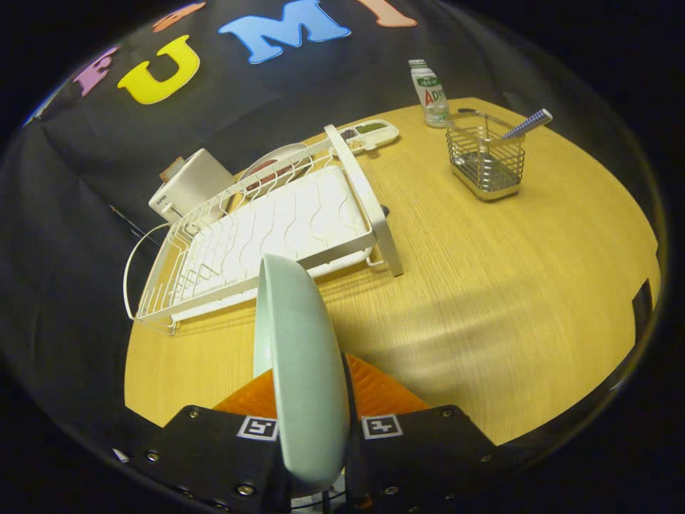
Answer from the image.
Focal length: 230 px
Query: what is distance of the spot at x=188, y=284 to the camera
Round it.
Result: About 0.36 m
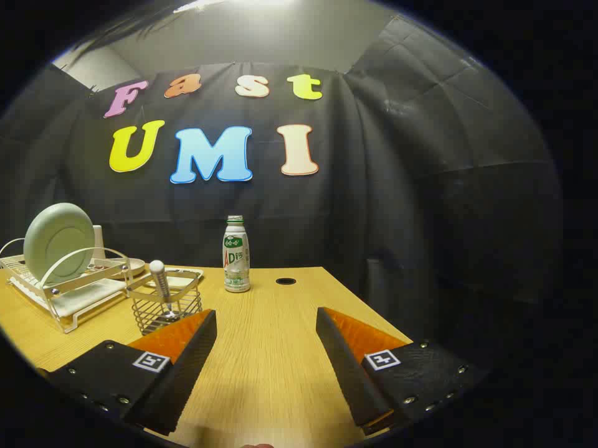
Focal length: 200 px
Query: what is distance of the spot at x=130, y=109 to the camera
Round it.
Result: About 0.69 m
